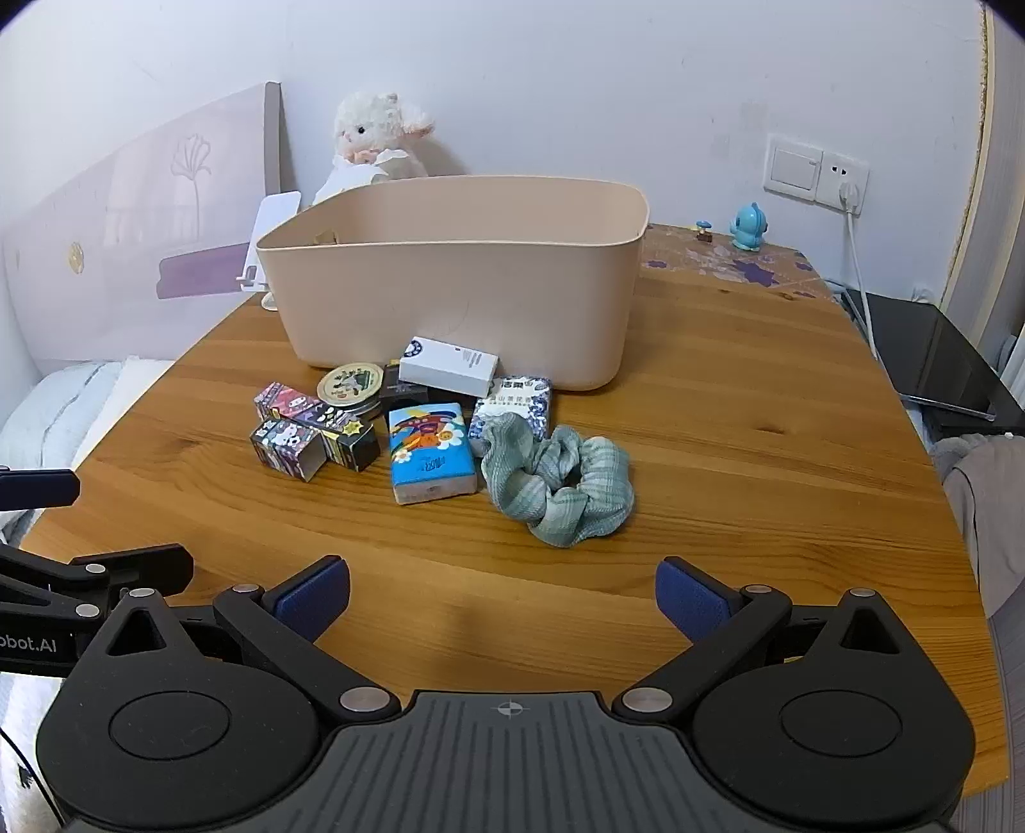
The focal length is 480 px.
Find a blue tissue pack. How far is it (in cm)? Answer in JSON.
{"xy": [433, 452], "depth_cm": 27.7}
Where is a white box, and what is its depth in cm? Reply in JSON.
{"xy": [447, 367], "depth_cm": 30.4}
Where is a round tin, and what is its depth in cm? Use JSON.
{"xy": [350, 383], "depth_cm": 33.5}
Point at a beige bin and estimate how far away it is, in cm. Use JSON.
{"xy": [449, 282], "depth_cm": 28.4}
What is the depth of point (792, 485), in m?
0.275
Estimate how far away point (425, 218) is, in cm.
45.0
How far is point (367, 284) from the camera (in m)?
0.297
